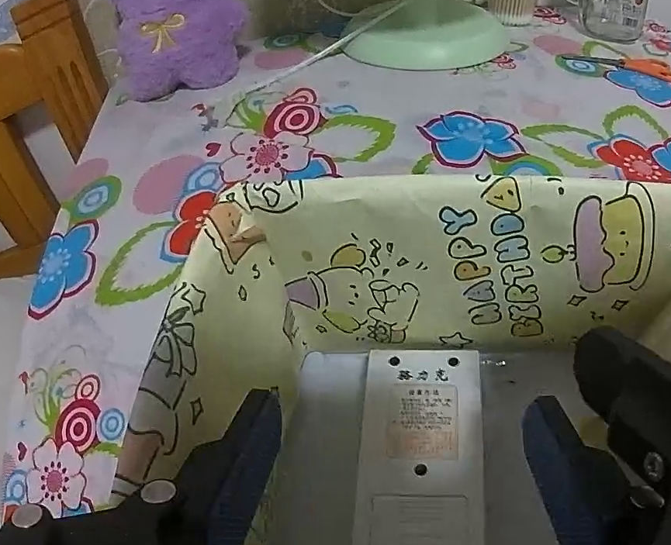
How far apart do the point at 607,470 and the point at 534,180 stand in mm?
92

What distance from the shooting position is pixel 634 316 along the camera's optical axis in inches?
6.31

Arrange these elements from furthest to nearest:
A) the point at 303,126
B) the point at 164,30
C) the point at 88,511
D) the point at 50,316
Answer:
the point at 164,30, the point at 303,126, the point at 50,316, the point at 88,511

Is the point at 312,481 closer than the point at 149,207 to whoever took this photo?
Yes

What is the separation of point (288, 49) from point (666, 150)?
37.9cm

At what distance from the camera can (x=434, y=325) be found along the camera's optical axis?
178mm

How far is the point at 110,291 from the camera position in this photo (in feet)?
0.881

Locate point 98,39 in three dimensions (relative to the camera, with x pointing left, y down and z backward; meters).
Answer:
(0.285, -0.268, -0.462)

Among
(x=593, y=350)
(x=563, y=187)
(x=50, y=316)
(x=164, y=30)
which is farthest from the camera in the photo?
(x=164, y=30)

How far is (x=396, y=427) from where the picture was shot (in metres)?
0.162

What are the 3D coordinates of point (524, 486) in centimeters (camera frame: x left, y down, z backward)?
(-6.9, 8.1, -15.6)

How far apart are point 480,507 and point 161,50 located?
0.440 metres

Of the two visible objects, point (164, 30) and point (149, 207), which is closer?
point (149, 207)

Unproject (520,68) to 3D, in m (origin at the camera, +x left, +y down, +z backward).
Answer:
(-0.166, -0.191, -0.389)

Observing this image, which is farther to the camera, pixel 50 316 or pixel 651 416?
pixel 50 316

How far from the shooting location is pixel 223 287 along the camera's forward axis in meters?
0.139

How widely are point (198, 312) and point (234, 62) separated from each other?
38.3cm

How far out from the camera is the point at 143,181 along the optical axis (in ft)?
1.113

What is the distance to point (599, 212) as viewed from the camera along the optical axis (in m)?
0.134

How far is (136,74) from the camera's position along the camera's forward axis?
0.416 metres

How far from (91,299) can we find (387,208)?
21.0 cm

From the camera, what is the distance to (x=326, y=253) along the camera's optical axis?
0.524 ft

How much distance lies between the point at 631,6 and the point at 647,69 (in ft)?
0.285
